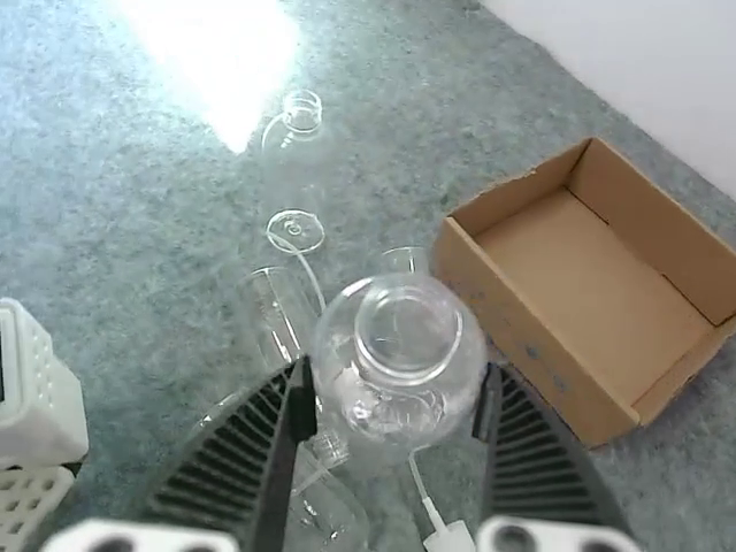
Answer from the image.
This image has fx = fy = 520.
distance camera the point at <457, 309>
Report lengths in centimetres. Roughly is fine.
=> 13 centimetres
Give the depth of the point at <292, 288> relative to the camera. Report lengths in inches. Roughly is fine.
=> 13 inches
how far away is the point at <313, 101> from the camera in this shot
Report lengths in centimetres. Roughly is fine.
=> 44 centimetres
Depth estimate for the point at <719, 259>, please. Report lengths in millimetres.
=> 352 millimetres
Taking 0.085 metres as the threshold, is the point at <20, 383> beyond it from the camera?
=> yes
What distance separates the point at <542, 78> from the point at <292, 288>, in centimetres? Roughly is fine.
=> 34 centimetres
